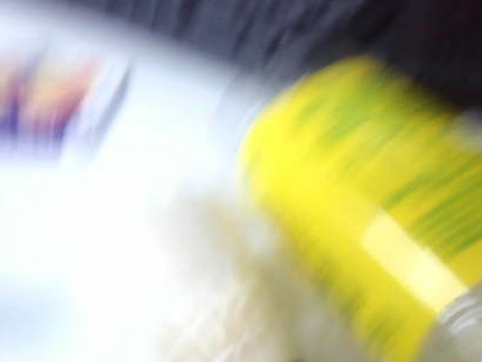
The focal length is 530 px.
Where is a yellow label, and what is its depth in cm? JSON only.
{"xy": [397, 212], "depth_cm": 13.2}
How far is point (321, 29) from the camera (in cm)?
25.0
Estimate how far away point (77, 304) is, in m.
0.21
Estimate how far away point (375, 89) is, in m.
0.17
